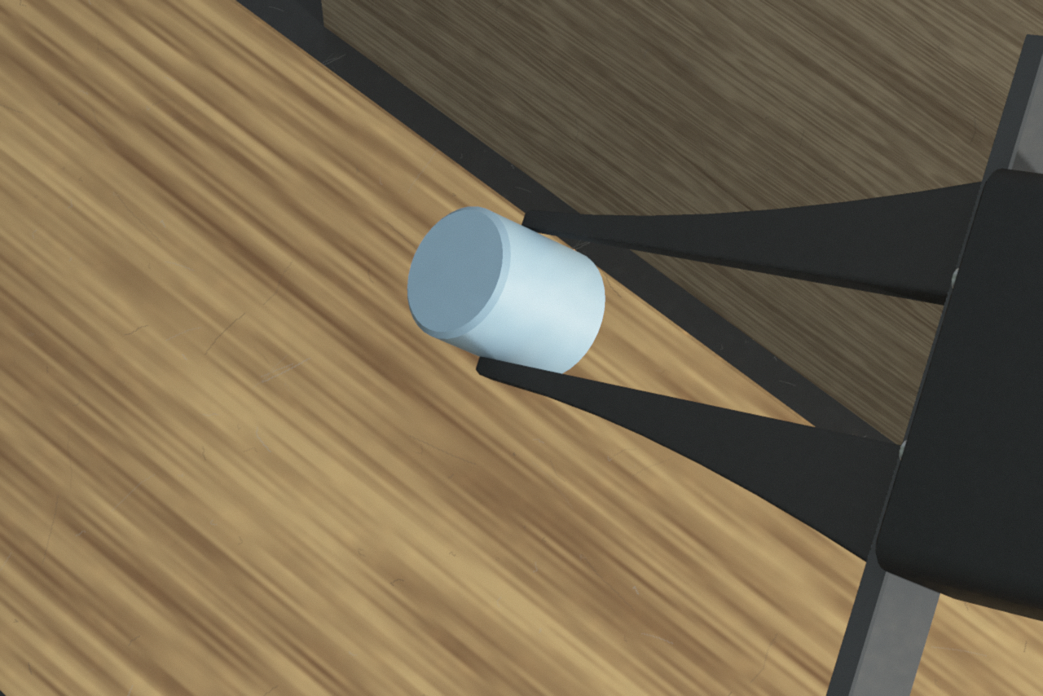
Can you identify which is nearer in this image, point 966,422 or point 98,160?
point 966,422

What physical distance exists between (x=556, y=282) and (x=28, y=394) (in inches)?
10.94

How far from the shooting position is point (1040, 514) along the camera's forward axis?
565mm

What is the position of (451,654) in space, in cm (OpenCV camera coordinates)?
(-1.9, 8.5, 87.5)

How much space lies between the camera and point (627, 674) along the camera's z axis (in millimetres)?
872

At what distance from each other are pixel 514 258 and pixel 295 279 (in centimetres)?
26.8

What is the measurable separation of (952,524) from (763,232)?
91 mm

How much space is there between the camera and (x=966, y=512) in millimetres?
576

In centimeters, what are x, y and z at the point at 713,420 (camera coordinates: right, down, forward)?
(3.9, 1.5, 63.8)

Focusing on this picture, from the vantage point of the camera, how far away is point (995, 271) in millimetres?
587

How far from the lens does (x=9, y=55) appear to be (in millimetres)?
974

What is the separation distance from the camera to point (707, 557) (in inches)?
35.01

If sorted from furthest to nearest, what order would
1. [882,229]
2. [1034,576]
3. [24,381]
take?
[24,381] → [882,229] → [1034,576]

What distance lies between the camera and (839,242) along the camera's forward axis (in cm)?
62.9

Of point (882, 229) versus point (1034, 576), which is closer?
point (1034, 576)

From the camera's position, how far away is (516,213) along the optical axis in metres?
0.94

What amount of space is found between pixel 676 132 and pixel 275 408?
676 mm

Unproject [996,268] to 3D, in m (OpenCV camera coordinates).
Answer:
(0.088, -0.015, 0.587)

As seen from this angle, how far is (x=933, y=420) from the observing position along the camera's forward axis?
0.59m

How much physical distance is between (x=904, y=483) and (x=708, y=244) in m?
0.09

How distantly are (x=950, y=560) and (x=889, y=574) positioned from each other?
0.02m

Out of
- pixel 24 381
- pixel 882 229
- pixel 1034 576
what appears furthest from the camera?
pixel 24 381
